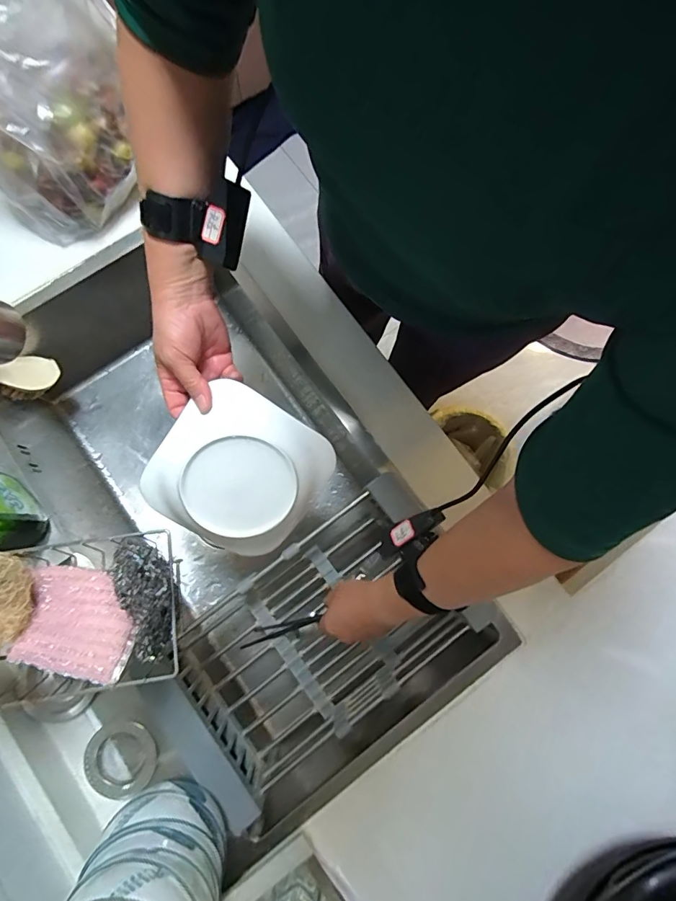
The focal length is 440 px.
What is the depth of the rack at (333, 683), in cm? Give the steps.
Endpoints: (242, 790), (490, 607)
Real size ≈ 38.7 cm
Size in the image = √((490 − 242)² + (790 − 607)²) = 308 px
Distance = focal length × real size / size in the image = 440 × 38.7 / 308 = 55.3 cm
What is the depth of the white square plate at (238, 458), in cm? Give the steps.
Endpoints: (171, 427), (304, 516)
Real size ≈ 17.0 cm
Size in the image = √((304 − 171)² + (516 − 427)²) = 160 px
Distance = focal length × real size / size in the image = 440 × 17.0 / 160 = 46.8 cm
